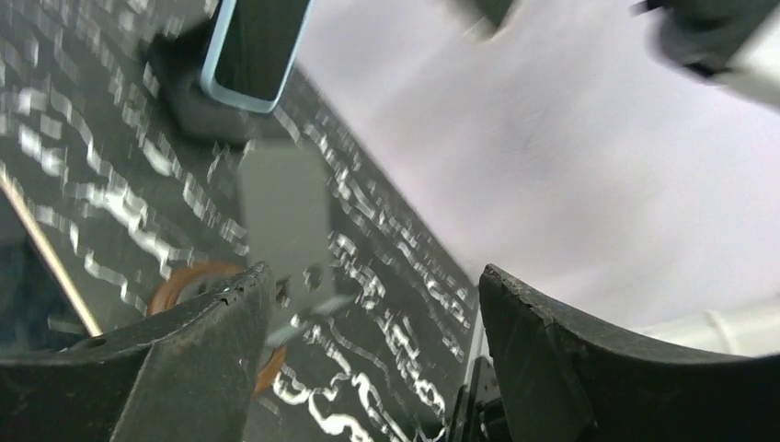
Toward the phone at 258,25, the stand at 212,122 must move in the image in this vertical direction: up.
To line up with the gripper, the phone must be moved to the right in this image.
